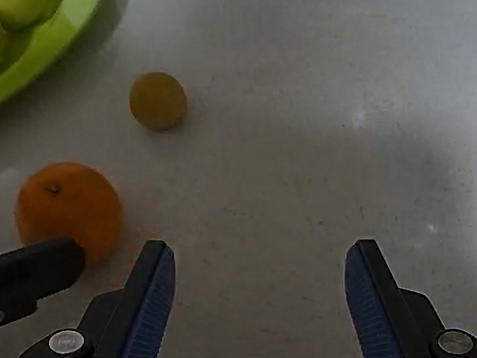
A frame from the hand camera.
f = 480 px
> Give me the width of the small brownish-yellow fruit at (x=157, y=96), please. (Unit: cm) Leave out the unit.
2.7
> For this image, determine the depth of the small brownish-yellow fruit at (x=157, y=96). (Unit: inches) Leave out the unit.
8.2
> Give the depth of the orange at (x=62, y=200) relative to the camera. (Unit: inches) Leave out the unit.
6.2
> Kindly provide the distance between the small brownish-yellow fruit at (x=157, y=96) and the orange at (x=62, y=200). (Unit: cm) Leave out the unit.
6.9
